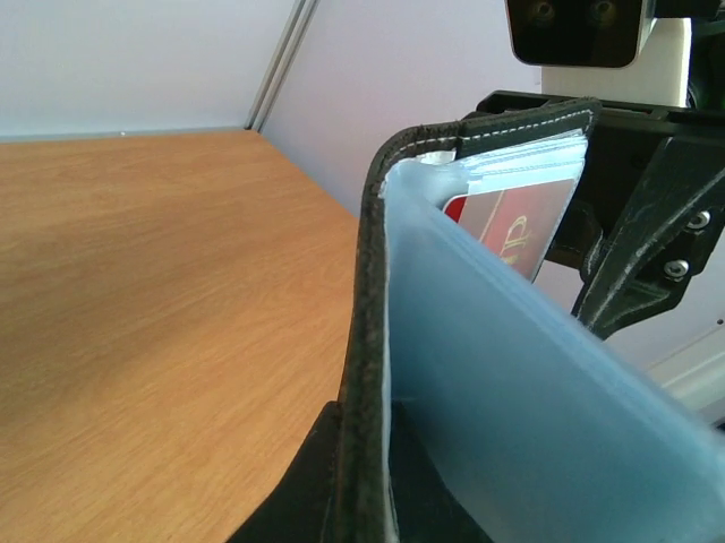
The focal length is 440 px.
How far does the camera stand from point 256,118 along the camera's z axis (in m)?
0.926

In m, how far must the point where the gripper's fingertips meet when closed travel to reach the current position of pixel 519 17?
0.150

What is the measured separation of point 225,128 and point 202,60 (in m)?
0.165

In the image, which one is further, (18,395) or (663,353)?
(663,353)

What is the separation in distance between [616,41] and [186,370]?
43.1cm

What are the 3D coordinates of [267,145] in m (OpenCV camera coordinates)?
(-0.184, -0.249, 0.896)

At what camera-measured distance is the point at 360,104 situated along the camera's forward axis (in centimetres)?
82.3

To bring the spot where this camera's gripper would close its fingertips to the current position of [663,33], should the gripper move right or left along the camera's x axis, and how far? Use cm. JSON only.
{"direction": "right", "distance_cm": 10.2}

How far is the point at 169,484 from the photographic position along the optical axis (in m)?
0.358

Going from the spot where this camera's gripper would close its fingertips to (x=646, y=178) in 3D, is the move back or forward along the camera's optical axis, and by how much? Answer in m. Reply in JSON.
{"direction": "forward", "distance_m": 0.045}

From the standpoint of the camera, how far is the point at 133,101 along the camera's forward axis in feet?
2.244

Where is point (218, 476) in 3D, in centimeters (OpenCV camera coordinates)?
(-12.2, 18.1, 38.2)

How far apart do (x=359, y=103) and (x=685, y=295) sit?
62.8 centimetres

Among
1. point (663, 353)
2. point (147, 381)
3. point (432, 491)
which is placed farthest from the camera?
point (663, 353)

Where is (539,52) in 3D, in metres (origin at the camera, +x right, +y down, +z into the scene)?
(0.068, -0.081, 0.165)

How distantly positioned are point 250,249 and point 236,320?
14.2 cm

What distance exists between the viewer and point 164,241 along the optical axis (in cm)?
55.6

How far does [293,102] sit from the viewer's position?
0.888 m

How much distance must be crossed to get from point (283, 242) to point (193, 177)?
6.90 inches

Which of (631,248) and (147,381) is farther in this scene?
(147,381)

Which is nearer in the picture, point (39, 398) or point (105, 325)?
point (39, 398)

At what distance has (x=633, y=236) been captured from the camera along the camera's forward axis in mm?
132

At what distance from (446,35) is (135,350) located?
2.148 feet

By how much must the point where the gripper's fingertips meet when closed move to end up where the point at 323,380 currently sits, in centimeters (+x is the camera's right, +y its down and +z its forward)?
(-4.2, 9.8, 42.5)

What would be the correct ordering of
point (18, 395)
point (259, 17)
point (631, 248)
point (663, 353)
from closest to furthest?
point (631, 248), point (18, 395), point (663, 353), point (259, 17)

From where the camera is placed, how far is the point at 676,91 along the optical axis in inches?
6.50

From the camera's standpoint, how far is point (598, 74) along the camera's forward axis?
0.565 feet
